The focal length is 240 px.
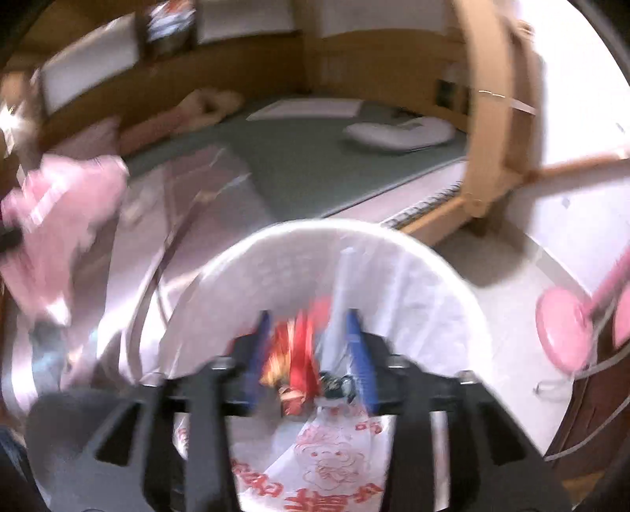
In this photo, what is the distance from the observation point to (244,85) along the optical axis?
4.155 feet

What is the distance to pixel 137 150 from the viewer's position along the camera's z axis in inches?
34.29

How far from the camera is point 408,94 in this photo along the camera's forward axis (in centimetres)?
89.9

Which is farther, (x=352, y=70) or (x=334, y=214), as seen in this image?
(x=352, y=70)

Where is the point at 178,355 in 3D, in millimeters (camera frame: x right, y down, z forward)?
(-111, 83, 167)

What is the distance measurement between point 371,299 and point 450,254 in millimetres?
710

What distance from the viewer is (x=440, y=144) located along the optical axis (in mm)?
637

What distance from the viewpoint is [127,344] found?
239 millimetres

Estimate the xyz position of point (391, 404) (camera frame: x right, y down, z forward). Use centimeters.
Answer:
(2.5, 4.6, 6.2)

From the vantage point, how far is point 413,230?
1.380 feet

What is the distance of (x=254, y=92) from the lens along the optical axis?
1.329 metres

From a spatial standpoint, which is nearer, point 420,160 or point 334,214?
point 334,214

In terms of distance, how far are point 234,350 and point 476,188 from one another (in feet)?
1.878

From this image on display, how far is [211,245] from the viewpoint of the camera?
36.1cm

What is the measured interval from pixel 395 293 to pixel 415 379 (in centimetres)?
20.1

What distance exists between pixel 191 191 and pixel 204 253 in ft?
0.782

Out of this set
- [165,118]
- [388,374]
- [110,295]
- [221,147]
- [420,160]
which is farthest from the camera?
[165,118]

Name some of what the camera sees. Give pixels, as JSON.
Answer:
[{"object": "red snack wrapper", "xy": [299, 346]}]
